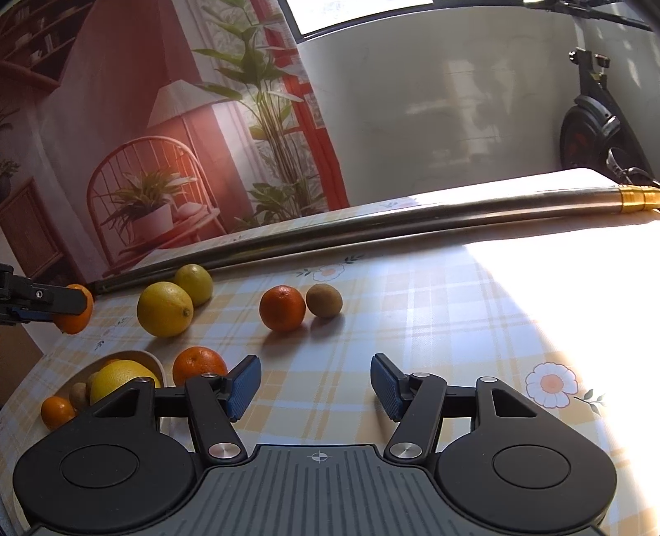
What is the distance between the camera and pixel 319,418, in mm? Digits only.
161
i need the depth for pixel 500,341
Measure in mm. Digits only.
158
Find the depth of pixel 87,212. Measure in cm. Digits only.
77
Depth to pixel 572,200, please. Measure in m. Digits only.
0.22
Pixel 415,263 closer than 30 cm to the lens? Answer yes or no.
yes
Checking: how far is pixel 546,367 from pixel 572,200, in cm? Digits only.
21
